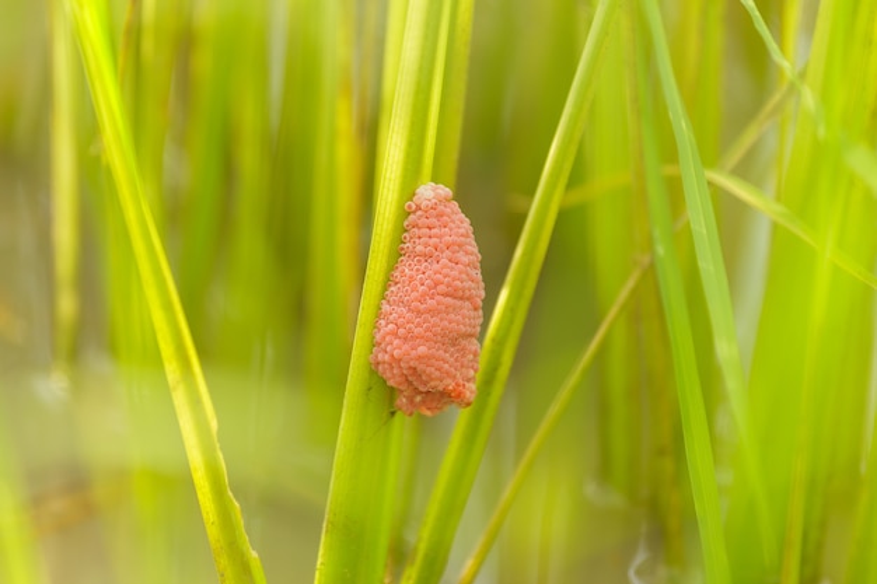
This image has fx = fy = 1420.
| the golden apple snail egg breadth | 20 millimetres. |
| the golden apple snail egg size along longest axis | 46 millimetres. |
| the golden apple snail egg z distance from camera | 284 millimetres. |
